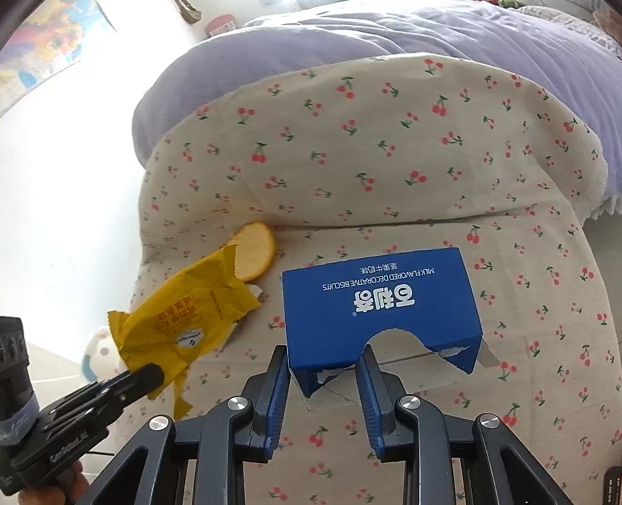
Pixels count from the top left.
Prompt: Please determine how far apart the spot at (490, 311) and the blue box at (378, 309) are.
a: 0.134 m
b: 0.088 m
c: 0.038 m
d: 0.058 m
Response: a

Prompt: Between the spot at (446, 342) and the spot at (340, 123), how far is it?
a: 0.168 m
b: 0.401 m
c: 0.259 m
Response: a

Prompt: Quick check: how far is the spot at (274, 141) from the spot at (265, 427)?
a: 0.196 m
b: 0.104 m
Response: a

